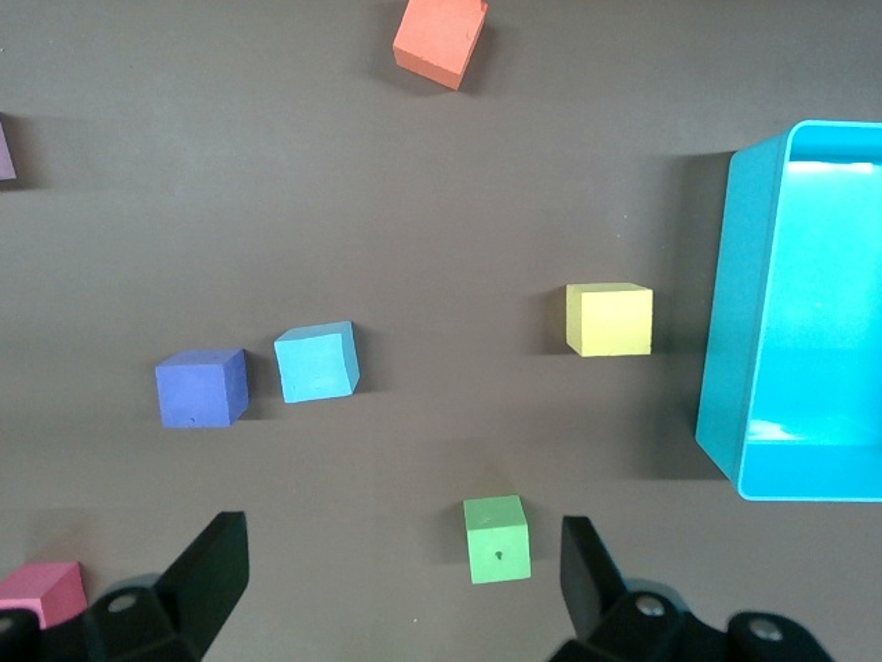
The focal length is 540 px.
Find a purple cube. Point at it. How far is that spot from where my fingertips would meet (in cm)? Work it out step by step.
Where the fingertips would meet: pixel (409, 527), depth ≈ 16.4 cm
Purple cube: pixel (200, 382), depth ≈ 48.3 cm
Forward = object depth - fingertip depth = 48.3 - 16.4 = 31.9 cm
Right of the fingertips ≈ -21.1 cm
Down from the fingertips ≈ -1.5 cm
Straight-line distance = √(forward² + right² + down²) = √(31.9² + (-21.1)² + (-1.5)²) = 38.3 cm
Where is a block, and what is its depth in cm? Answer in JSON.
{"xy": [608, 313], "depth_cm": 47.3}
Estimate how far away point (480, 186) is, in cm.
51.2
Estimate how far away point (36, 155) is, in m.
0.497
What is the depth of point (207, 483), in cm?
56.7
